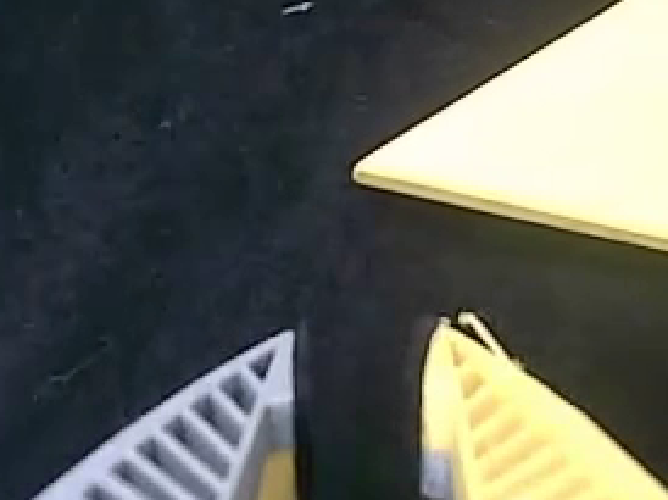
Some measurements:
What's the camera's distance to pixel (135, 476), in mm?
107 millimetres
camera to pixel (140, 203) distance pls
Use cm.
14.6 centimetres
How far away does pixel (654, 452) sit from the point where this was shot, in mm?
143 millimetres
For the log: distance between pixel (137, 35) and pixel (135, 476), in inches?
2.7 inches
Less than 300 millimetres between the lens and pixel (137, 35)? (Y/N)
Y
